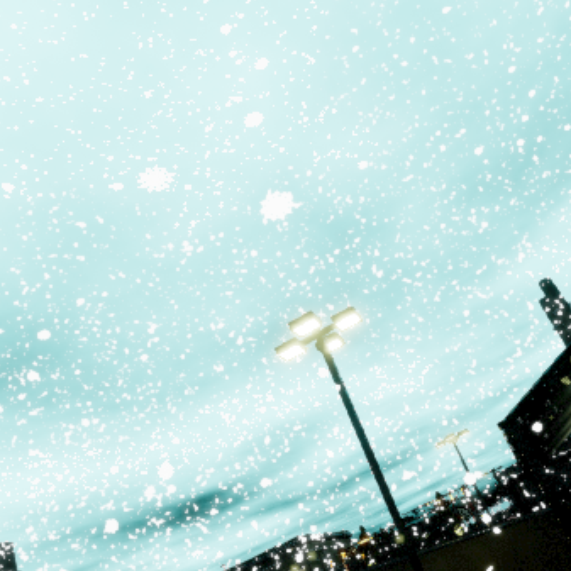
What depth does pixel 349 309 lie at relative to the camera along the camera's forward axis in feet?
46.9

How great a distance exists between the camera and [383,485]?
1240 centimetres

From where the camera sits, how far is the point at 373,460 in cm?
1274

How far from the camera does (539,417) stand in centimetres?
1430

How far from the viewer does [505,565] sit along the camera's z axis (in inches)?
678

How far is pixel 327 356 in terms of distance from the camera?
14.3 metres

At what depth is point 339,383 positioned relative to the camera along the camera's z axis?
1389 centimetres

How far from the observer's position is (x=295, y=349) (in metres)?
14.9

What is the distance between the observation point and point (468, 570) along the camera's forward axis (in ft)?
57.9
